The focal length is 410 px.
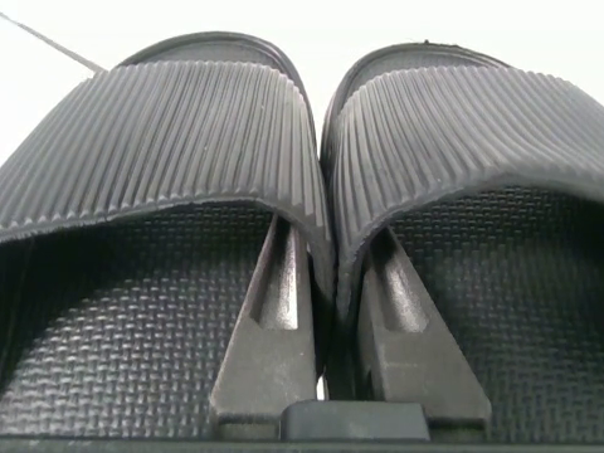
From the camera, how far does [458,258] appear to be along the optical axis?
0.106 metres

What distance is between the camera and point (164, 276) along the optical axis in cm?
10.2

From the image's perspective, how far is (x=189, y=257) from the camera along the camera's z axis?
0.343 ft

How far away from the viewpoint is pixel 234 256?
105 mm

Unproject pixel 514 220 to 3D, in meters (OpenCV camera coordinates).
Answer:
(0.056, -0.002, 0.109)

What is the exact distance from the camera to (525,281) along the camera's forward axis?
0.337ft

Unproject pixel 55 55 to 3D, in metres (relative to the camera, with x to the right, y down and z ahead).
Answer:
(-0.952, -0.660, 1.565)

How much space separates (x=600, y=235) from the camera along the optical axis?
0.350 ft

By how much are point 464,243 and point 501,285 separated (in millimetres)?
13

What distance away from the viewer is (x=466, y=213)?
0.357 feet

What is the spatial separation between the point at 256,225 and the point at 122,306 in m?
0.038

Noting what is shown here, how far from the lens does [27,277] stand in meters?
0.097

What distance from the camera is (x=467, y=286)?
103mm

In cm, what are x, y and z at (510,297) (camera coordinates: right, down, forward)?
(5.1, 1.7, 10.1)

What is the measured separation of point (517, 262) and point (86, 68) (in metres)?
1.767

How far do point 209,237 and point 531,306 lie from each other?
0.268ft
